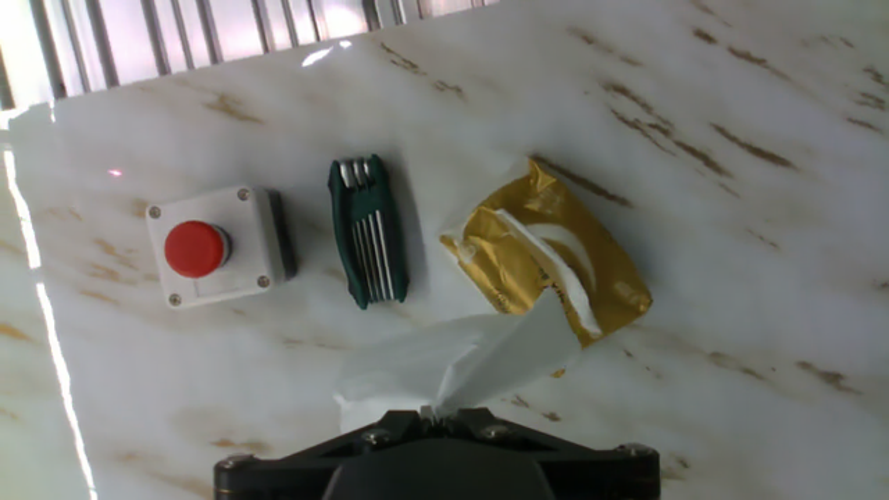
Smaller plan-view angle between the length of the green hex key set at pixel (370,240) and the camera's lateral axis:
82 degrees
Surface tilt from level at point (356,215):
8 degrees
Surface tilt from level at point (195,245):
1 degree
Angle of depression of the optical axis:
86 degrees
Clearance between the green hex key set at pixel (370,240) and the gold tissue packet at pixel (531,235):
2.9 cm
